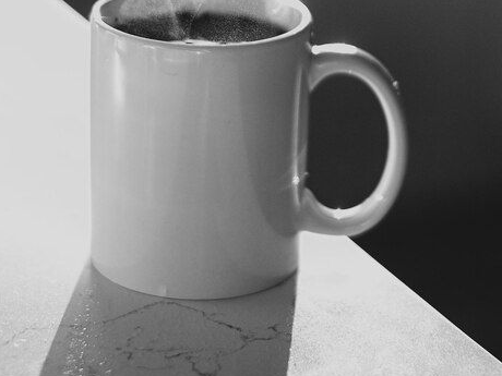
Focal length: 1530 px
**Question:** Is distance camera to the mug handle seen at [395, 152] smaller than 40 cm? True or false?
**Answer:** False

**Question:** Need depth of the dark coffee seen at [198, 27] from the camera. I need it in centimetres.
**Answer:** 58.4

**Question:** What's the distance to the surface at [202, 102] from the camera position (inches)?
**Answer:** 21.4

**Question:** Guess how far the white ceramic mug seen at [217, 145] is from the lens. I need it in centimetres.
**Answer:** 54.7

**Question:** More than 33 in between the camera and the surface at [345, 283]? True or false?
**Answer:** False

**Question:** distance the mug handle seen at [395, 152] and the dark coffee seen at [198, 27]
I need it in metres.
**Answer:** 0.088

